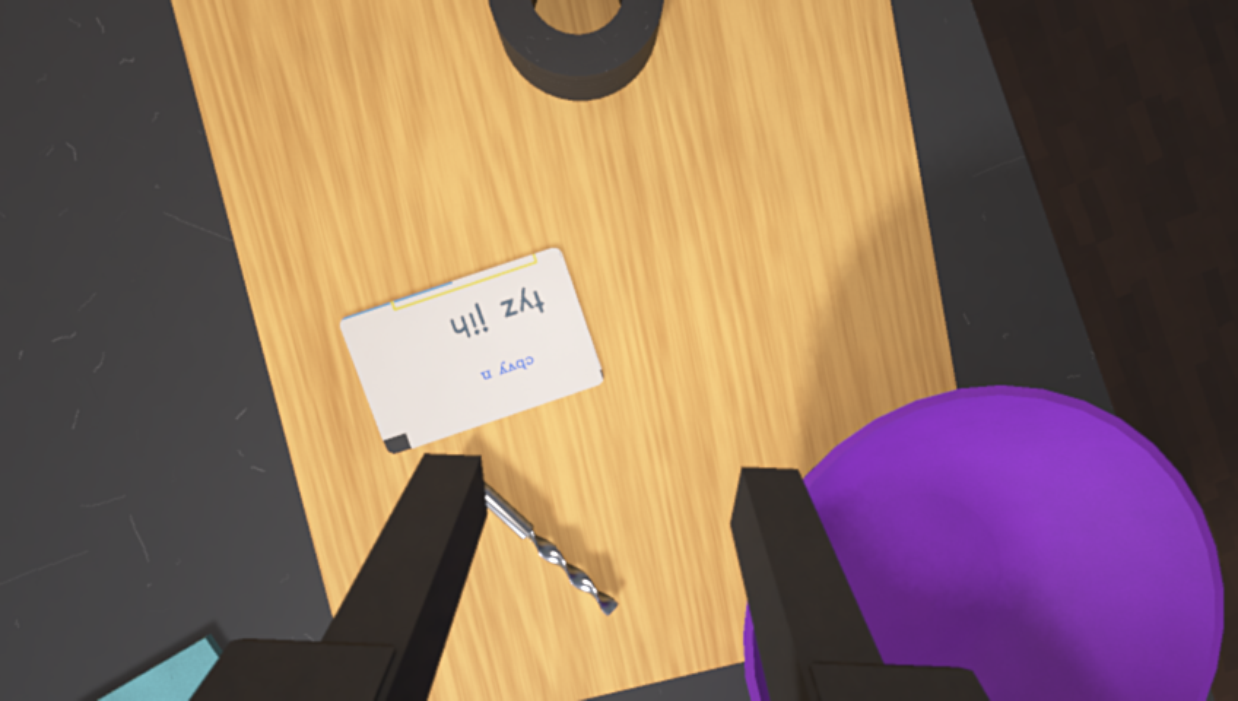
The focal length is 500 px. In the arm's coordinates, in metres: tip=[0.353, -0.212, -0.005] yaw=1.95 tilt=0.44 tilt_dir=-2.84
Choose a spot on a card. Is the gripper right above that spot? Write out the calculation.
Card: at (472, 351)
Going straight down, the gripper lands at: (605, 413)
Error right in the image: about -0.050 m
Error up in the image: about 0.022 m
Image right, in the arm's axes = (cos(yaw), sin(yaw)) = (cos(1.95), sin(1.95)) = (-0.370, 0.929)
Image up, in the arm's axes = (-sin(yaw), cos(yaw)) = (-0.929, -0.370)
Move = error right * image right + error up * image up = -0.050 * (-0.370, 0.929) + 0.022 * (-0.929, -0.370) = (-0.002, -0.055) m
Goal = tip + move = (0.353, -0.212) + (-0.002, -0.055) = (0.351, -0.267) m
Distance to move = sqrt((-0.002)^2 + (-0.055)^2) = 0.055 m
Lined up (within 0.02 m)? 0.055 >= 0.02, so no
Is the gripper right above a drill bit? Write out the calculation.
Drill bit: at (546, 548)
Going straight down, the gripper lands at: (605, 413)
Error right in the image: about -0.020 m
Error up in the image: about -0.051 m
Image right, in the arm's axes = (cos(yaw), sin(yaw)) = (cos(1.95), sin(1.95)) = (-0.370, 0.929)
Image up, in the arm's axes = (-sin(yaw), cos(yaw)) = (-0.929, -0.370)
Move = error right * image right + error up * image up = -0.020 * (-0.370, 0.929) + (-0.051) * (-0.929, -0.370) = (0.055, 0.000) m
Goal = tip + move = (0.353, -0.212) + (0.055, 0.000) = (0.408, -0.212) m
Distance to move = sqrt(0.055^2 + 0.000^2) = 0.055 m
Lined up (within 0.02 m)? 0.055 >= 0.02, so no
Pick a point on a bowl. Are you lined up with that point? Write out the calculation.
Bowl: at (1022, 549)
Going straight down, the gripper lands at: (605, 413)
Error right in the image: about 0.166 m
Error up in the image: about -0.047 m
Image right, in the arm's axes = (cos(yaw), sin(yaw)) = (cos(1.95), sin(1.95)) = (-0.370, 0.929)
Image up, in the arm's axes = (-sin(yaw), cos(yaw)) = (-0.929, -0.370)
Move = error right * image right + error up * image up = 0.166 * (-0.370, 0.929) + (-0.047) * (-0.929, -0.370) = (-0.018, 0.172) m
Goal = tip + move = (0.353, -0.212) + (-0.018, 0.172) = (0.335, -0.040) m
Distance to move = sqrt((-0.018)^2 + 0.172^2) = 0.173 m
Lined up (within 0.02 m)? 0.173 >= 0.02, so no
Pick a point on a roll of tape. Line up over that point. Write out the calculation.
Roll of tape: at (578, 56)
Going straight down, the gripper lands at: (605, 413)
Error right in the image: about -0.014 m
Error up in the image: about 0.122 m
Image right, in the arm's axes = (cos(yaw), sin(yaw)) = (cos(1.95), sin(1.95)) = (-0.370, 0.929)
Image up, in the arm's axes = (-sin(yaw), cos(yaw)) = (-0.929, -0.370)
Move = error right * image right + error up * image up = -0.014 * (-0.370, 0.929) + 0.122 * (-0.929, -0.370) = (-0.108, -0.058) m
Goal = tip + move = (0.353, -0.212) + (-0.108, -0.058) = (0.245, -0.270) m
Distance to move = sqrt((-0.108)^2 + (-0.058)^2) = 0.123 m
Lined up already (within 0.02 m)? 0.123 >= 0.02, so no
